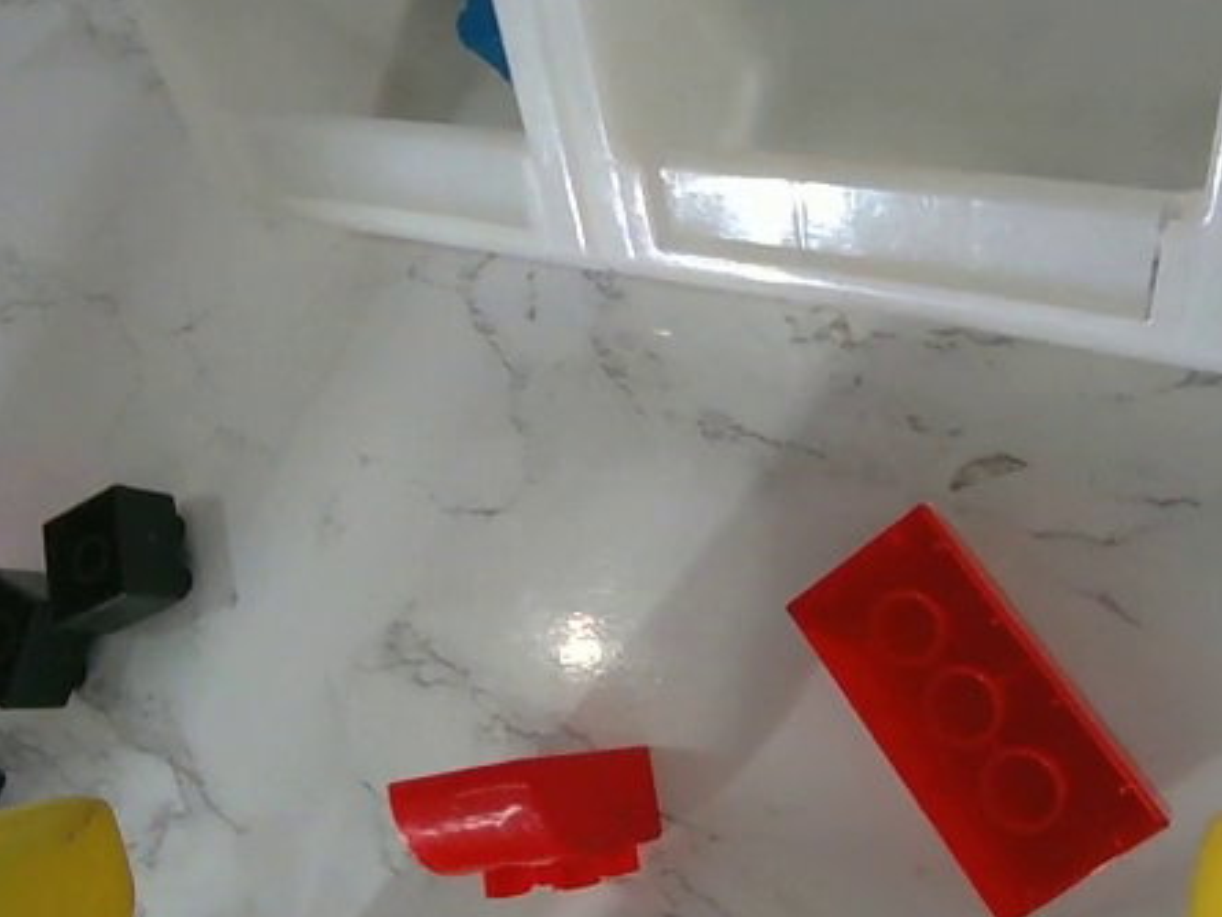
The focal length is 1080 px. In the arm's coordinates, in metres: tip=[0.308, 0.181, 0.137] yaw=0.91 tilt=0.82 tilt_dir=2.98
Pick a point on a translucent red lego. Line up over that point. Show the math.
Translucent red lego: pixel (1011, 764)
Where the gripper would land: (941, 802)
Error right in the image ≈ 0.011 m
Error up in the image ≈ 0.006 m
Image right, in the arm's axes = (cos(yaw), sin(yaw)) = (cos(0.91), sin(0.91)) = (0.614, 0.790)
Image up, in the arm's axes = (-sin(yaw), cos(yaw)) = (-0.790, 0.614)
Move = error right × image right + error up × image up = 0.011 × (0.614, 0.790) + 0.006 × (-0.790, 0.614) = (0.002, 0.012) m
Goal = tip + move = (0.308, 0.181) + (0.002, 0.012) = (0.310, 0.193) m
Length of the move = √(0.002² + 0.012²) = 0.012 m
Lined up before moving (within 0.02 m)? 0.012 < 0.02, so yes
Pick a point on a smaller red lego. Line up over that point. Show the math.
Smaller red lego: pixel (564, 822)
Where the gripper would land: (941, 802)
Error right in the image ≈ -0.064 m
Error up in the image ≈ -0.004 m
Image right, in the arm's axes = (cos(yaw), sin(yaw)) = (cos(0.91), sin(0.91)) = (0.614, 0.790)
Image up, in the arm's axes = (-sin(yaw), cos(yaw)) = (-0.790, 0.614)
Move = error right × image right + error up × image up = -0.064 × (0.614, 0.790) + (-0.004) × (-0.790, 0.614) = (-0.036, -0.053) m
Goal = tip + move = (0.308, 0.181) + (-0.036, -0.053) = (0.272, 0.128) m
Length of the move = √((-0.036)² + (-0.053)²) = 0.064 m
Lined up before moving (within 0.02 m)? 0.064 ≥ 0.02, so no
